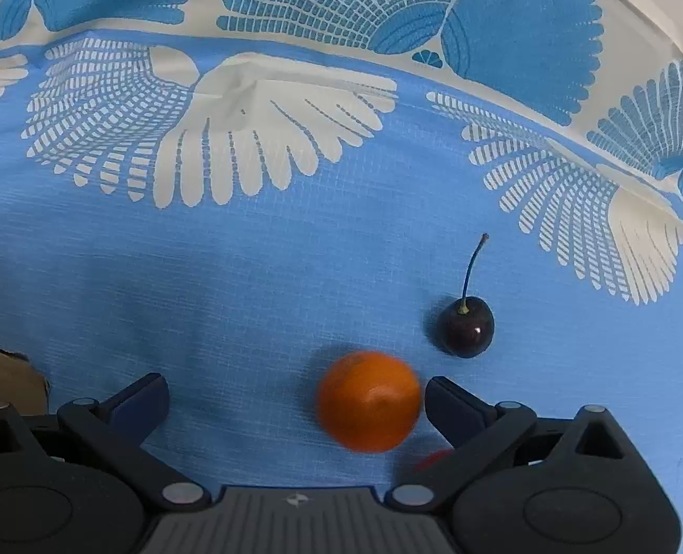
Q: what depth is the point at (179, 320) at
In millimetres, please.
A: 150 millimetres, roughly.
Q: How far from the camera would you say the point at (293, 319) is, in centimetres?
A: 16.0 centimetres from the camera.
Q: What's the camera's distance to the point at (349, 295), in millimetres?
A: It's 169 millimetres away.
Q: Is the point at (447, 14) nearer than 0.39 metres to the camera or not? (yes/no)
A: Yes
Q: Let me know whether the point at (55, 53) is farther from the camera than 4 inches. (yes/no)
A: Yes
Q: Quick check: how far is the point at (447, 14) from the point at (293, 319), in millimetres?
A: Roughly 211 millimetres in a straight line.
